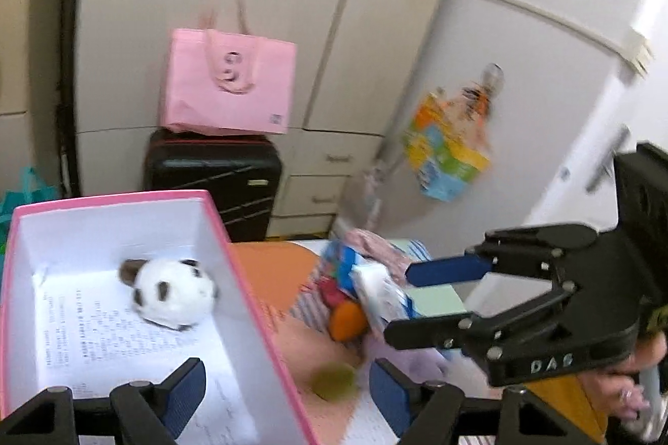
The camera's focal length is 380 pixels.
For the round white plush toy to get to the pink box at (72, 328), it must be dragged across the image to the left.
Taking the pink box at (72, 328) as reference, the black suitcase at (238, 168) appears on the right side in the photo.
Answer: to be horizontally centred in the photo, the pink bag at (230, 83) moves right.
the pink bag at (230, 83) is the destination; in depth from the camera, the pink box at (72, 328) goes farther
